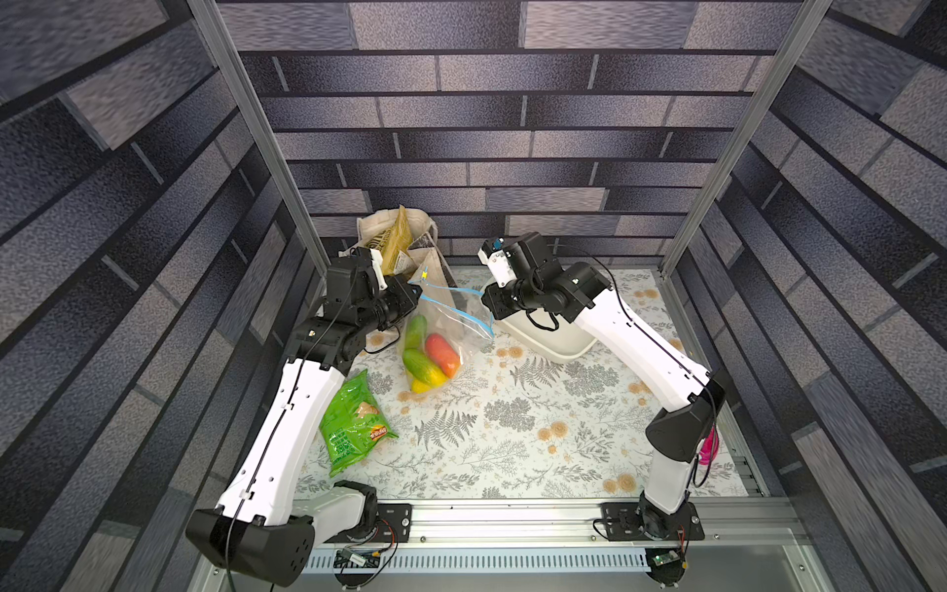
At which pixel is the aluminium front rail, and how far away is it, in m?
(560, 547), 0.731 m
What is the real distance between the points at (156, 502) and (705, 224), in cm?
144.7
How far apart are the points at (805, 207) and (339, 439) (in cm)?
111.3
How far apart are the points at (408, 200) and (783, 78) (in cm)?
95.0
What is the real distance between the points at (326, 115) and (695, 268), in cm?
113.8
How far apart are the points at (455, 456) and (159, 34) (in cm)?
99.5
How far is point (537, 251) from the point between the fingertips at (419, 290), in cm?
27.2
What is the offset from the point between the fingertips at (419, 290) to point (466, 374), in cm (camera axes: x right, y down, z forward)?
8.7, 22.4, 26.2
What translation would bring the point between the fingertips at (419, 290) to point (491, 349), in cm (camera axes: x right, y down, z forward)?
15.5, 16.1, 30.9
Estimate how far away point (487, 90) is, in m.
0.85
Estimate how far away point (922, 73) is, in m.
0.54
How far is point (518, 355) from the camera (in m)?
1.02
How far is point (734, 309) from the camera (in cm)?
94.5
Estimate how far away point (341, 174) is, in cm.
100.6
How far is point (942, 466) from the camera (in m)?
0.53
